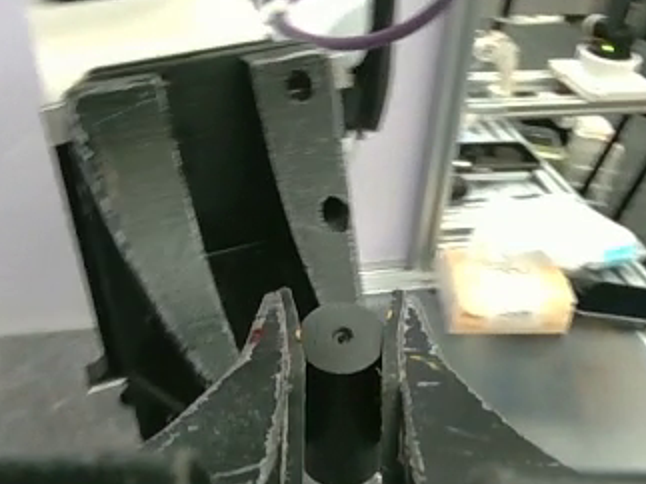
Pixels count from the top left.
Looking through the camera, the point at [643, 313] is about 918 mm away.
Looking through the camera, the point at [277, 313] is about 135 mm away.
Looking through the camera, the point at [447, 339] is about 867 mm away.
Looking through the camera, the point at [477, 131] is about 1265 mm away.
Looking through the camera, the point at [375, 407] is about 127 mm away.
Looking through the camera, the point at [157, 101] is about 179 mm away.
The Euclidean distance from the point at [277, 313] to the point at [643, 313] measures 878 mm.
